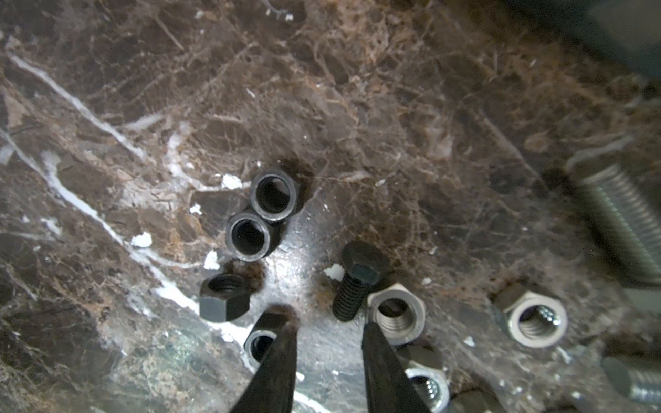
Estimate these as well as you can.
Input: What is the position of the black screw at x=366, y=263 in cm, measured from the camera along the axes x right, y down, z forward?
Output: (1.4, 2.1, 8.9)
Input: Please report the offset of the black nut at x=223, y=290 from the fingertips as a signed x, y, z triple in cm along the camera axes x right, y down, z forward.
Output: (-4.7, -1.6, 0.7)
